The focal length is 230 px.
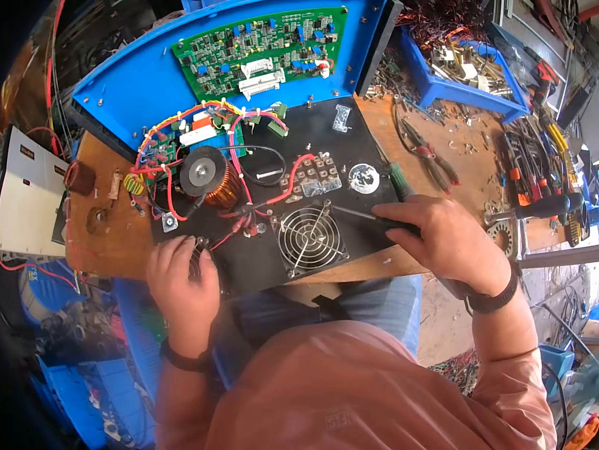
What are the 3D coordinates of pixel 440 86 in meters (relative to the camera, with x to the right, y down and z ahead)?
(0.251, -0.258, 0.307)

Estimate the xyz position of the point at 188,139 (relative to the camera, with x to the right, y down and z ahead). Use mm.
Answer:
(-153, -111, 270)

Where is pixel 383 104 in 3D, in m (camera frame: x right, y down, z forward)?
(0.154, -0.232, 0.378)

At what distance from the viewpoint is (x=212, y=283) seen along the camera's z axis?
0.250 m

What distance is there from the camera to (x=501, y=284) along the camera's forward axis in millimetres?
161

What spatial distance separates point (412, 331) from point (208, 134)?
55.8 cm

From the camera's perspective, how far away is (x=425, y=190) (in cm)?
35.1

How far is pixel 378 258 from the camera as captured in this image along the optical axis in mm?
332

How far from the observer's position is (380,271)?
335mm

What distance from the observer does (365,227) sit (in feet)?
1.048

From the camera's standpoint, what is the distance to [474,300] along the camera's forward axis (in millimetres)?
182

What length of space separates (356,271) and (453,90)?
1.273 ft

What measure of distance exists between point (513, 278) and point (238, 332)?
48.2cm

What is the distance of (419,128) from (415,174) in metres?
0.106

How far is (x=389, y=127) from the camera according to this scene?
0.368 m

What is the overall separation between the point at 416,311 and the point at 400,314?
0.058 m

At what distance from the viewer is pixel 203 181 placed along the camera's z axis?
24.0 centimetres
